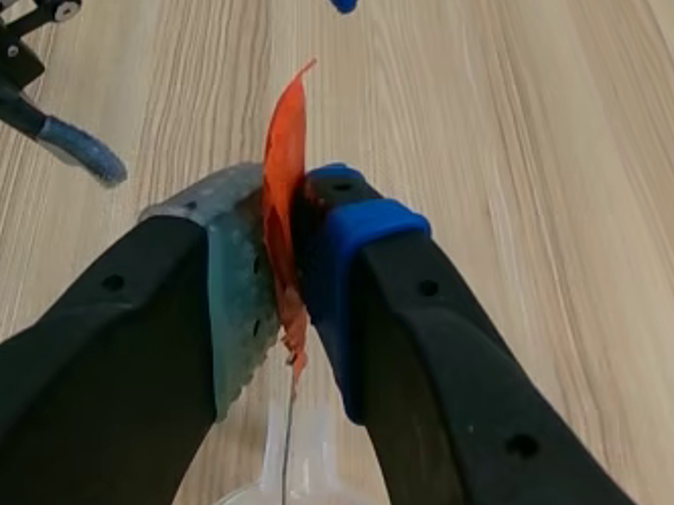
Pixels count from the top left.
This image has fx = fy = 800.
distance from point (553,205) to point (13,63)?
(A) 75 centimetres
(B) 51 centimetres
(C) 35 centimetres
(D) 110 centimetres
C
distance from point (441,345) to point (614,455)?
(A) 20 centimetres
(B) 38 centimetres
B
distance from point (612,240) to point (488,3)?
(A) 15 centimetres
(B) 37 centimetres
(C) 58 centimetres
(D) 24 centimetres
D
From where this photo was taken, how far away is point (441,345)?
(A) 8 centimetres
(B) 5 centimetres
A
